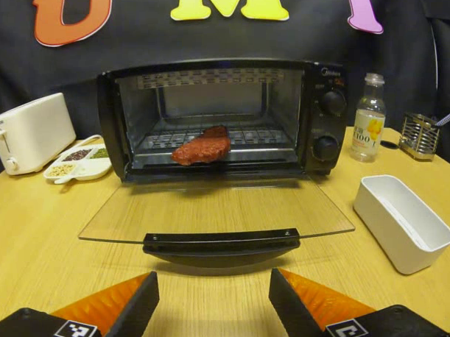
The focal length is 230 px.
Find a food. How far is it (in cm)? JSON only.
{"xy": [202, 148], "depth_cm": 28.9}
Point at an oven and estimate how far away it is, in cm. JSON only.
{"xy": [219, 117], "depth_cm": 46.8}
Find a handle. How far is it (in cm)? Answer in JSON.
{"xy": [220, 244], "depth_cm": 18.2}
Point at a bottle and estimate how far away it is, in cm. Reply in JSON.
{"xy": [369, 117], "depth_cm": 32.7}
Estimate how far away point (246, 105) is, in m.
0.48
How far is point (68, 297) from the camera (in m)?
0.16
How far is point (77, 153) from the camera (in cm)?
44.4
